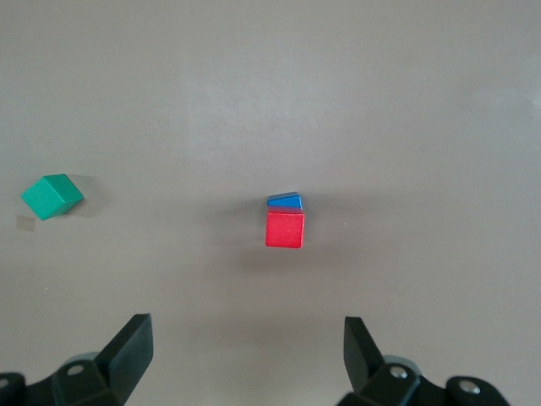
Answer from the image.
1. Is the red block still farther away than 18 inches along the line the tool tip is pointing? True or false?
false
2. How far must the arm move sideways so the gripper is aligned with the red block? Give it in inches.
right 1.1 inches
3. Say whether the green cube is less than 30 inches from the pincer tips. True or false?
true
